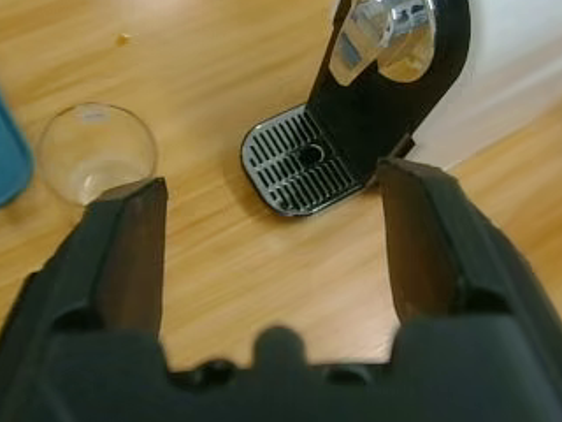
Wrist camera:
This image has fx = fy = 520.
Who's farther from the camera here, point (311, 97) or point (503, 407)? Point (311, 97).
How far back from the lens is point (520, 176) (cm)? Approx. 45.8 cm.
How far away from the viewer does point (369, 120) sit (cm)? Approx. 35.1 cm.
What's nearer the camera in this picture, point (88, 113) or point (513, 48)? Point (513, 48).
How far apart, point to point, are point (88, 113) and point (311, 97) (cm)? Approx. 17.6 cm.
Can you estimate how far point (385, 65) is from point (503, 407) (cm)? Approx. 25.8 cm.
